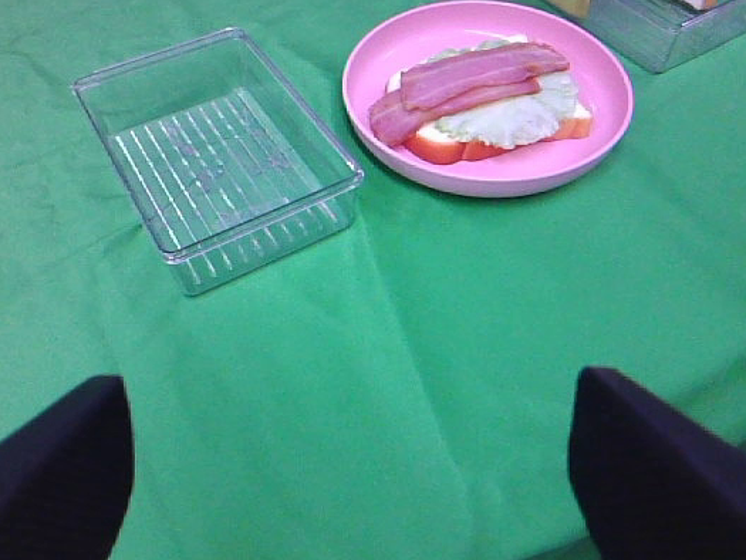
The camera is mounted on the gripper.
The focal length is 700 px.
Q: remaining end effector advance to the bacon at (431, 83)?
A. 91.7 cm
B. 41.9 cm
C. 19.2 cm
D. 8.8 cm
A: B
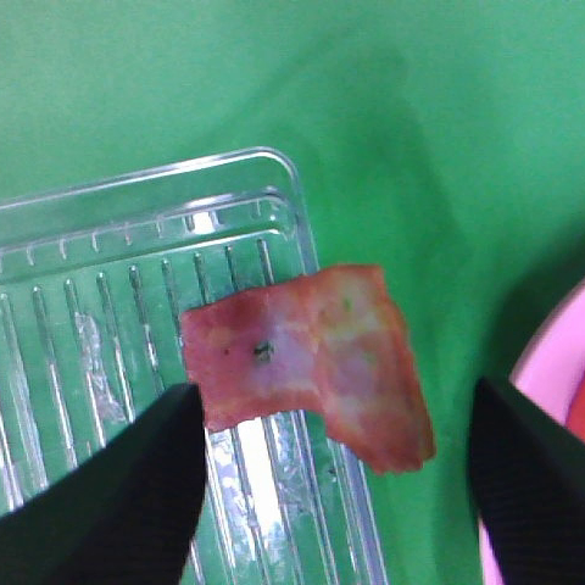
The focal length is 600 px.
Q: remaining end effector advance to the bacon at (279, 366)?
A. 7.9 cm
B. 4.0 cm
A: A
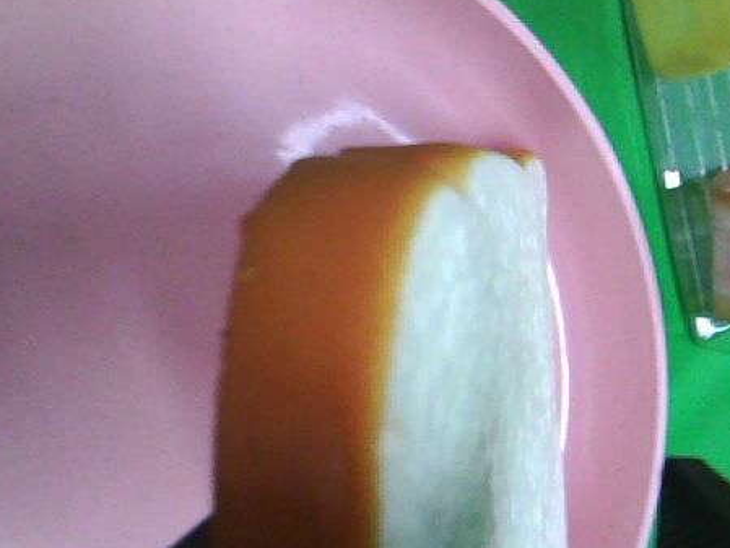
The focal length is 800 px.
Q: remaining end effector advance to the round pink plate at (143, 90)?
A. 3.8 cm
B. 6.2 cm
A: B
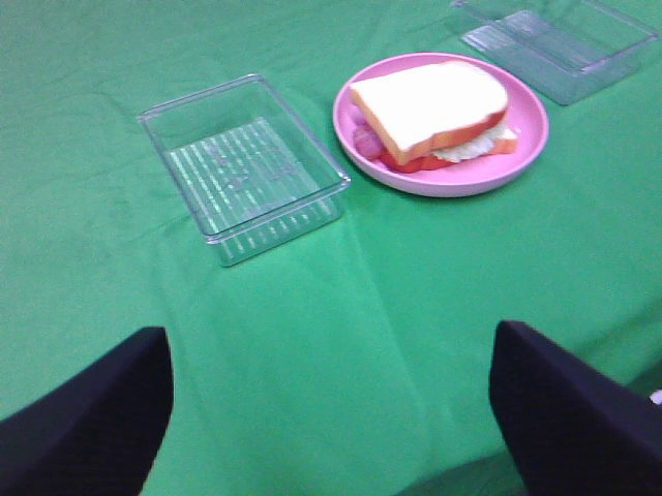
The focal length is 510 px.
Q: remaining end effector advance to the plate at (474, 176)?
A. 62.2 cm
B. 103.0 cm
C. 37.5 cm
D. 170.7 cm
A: C
